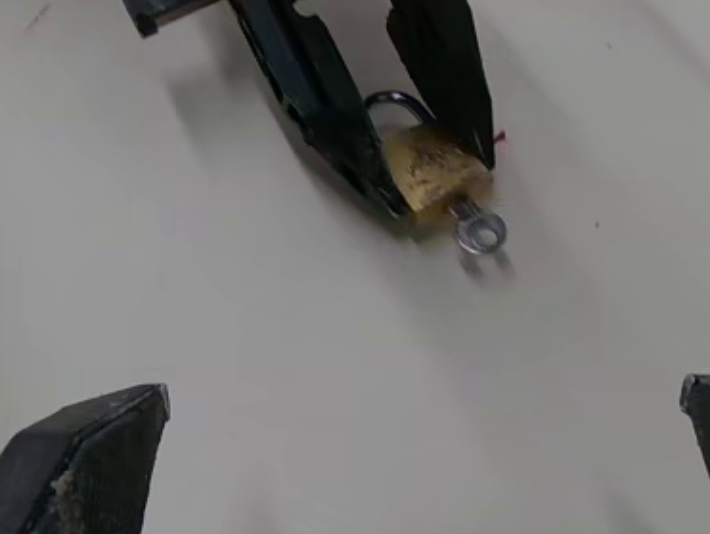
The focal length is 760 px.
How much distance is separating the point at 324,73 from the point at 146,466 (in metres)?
0.129

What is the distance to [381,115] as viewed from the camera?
0.232 m

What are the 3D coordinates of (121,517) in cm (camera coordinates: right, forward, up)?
(-2.6, 8.2, -2.8)

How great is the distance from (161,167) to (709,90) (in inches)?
6.82

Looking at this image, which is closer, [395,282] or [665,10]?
[395,282]

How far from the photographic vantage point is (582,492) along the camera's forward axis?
16.5 cm

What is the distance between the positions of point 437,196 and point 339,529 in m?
0.091

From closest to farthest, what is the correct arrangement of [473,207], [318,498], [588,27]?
[318,498]
[473,207]
[588,27]

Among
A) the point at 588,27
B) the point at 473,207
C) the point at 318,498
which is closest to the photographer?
the point at 318,498

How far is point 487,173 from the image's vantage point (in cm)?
21.2

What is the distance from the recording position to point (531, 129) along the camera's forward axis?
0.231 metres

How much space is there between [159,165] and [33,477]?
0.526ft

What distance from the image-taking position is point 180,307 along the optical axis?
0.629 feet

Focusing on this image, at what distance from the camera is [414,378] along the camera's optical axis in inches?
7.15

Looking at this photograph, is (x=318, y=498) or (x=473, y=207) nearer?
(x=318, y=498)

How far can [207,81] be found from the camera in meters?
0.238

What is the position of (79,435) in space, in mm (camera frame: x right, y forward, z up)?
(-28, 75, -17)

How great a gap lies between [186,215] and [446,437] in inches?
3.67

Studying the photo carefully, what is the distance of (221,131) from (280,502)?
11.4 centimetres

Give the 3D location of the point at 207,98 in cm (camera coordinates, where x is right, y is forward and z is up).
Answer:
(-4.5, 23.3, 5.1)

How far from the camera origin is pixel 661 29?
0.262 meters

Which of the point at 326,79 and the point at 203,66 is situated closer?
the point at 326,79

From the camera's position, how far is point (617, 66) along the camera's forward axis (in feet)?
0.821
